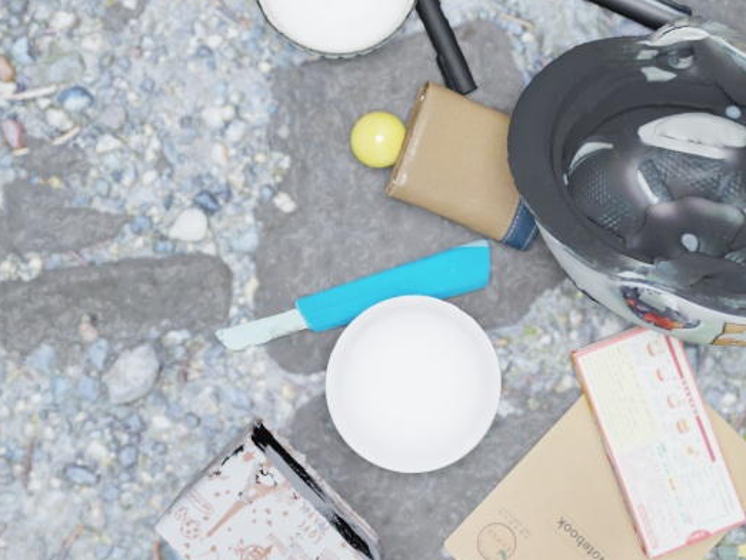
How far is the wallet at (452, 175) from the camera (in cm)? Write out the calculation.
Edge pixels: (391, 170), (536, 230)
Physical size parallel to the image plane ≈ 11.1 cm
Size in the image = √((536 - 391)² + (230 - 170)²) = 157 px
Focal length ≈ 1310 px
Distance from the camera = focal length · physical size / size in the image = 1310 · 11.1 / 157 = 92.6 cm
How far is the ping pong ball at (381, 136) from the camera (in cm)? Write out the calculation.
Edge pixels: (379, 110), (379, 169)
Physical size parallel to the image plane ≈ 4.1 cm
Size in the image = 169 - 110 = 59 px
Distance from the camera = focal length · physical size / size in the image = 1310 · 4.1 / 59 = 91.0 cm
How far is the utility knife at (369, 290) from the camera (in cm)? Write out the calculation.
Edge pixels: (220, 343), (490, 260)
Physical size parallel to the image plane ≈ 20.1 cm
Size in the image = √((490 - 220)² + (343 - 260)²) = 282 px
Distance from the camera = focal length · physical size / size in the image = 1310 · 20.1 / 282 = 93.4 cm
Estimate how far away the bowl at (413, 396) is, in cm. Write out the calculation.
Edge pixels: (410, 296), (410, 474)
Physical size parallel to the image plane ≈ 12.4 cm
Size in the image = 474 - 296 = 178 px
Distance from the camera = focal length · physical size / size in the image = 1310 · 12.4 / 178 = 91.3 cm
